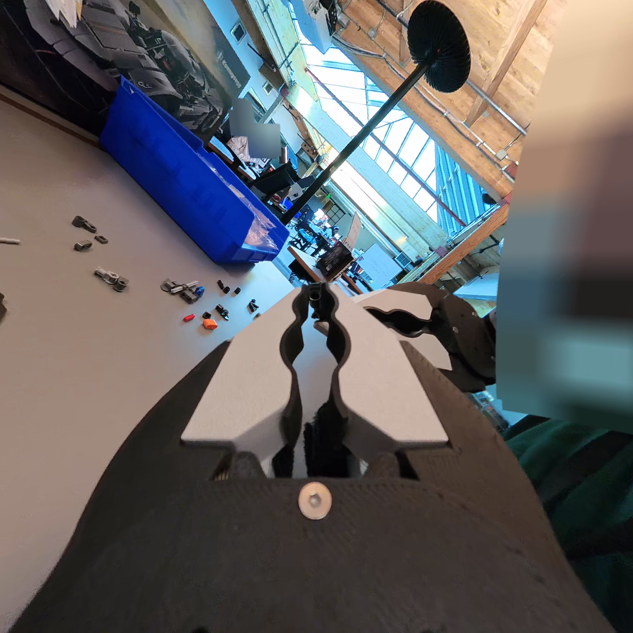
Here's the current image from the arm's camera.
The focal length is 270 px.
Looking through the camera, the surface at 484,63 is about 305.0 cm away.
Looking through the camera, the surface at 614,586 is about 17.0 cm away.
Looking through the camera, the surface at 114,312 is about 21.0 cm away.
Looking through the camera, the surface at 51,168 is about 28.0 cm away.
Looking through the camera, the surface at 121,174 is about 40.0 cm away.
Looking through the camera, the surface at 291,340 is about 10.0 cm away.
